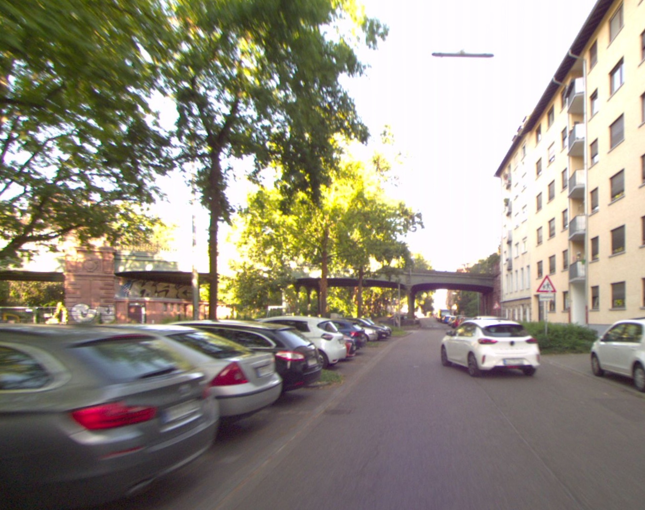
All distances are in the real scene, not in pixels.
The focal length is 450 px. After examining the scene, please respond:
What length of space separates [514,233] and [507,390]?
122 feet

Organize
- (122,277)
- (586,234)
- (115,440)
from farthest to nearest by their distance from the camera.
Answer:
(122,277) → (586,234) → (115,440)

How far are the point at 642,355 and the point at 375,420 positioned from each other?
18.0ft

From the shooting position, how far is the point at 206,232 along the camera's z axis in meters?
11.9

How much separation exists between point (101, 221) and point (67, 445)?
55.4 feet

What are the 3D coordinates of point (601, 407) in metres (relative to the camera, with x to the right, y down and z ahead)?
(5.04, 2.71, 7.08)

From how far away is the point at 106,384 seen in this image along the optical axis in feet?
11.9

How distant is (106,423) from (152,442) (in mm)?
434

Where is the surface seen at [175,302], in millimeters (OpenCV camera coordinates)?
(-11151, 4070, 39968)

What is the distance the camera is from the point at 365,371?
44.9 ft

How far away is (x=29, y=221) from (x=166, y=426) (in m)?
17.5

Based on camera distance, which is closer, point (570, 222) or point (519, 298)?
point (570, 222)

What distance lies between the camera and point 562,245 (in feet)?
93.1

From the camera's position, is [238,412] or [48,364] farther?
[238,412]

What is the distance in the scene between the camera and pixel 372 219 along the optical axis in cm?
2243

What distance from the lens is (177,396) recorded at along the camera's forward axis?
4025 mm

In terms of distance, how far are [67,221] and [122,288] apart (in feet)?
71.3

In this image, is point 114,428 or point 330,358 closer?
point 114,428

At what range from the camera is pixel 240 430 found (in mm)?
5493

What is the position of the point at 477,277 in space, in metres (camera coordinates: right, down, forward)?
(18.67, 2.50, 51.95)

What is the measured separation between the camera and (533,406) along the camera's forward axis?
24.2ft

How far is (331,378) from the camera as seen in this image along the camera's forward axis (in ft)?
35.4

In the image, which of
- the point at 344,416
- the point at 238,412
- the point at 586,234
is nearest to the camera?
the point at 238,412
